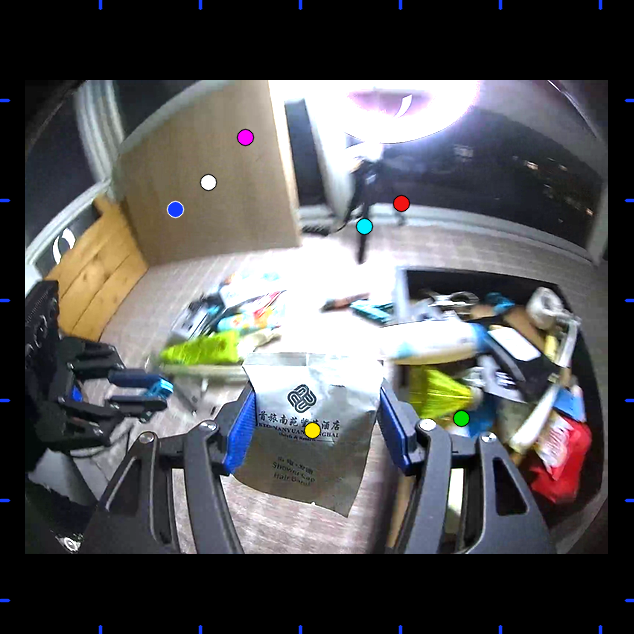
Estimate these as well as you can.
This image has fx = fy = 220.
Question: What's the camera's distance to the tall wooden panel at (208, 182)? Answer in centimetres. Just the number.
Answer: 37.3

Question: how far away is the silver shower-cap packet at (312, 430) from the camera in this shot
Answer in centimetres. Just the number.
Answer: 10.0

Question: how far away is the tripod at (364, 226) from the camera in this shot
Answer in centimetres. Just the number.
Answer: 34.5

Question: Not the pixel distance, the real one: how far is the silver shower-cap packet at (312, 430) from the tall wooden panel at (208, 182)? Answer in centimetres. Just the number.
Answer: 50.7

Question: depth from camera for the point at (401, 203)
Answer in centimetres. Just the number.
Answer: 47.4

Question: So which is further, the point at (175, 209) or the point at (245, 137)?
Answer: point at (175, 209)

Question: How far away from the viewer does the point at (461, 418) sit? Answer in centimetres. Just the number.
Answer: 17.8

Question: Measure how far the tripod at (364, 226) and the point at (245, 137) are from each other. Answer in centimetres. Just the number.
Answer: 29.0

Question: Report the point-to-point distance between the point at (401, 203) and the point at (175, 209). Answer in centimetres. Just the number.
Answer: 57.0

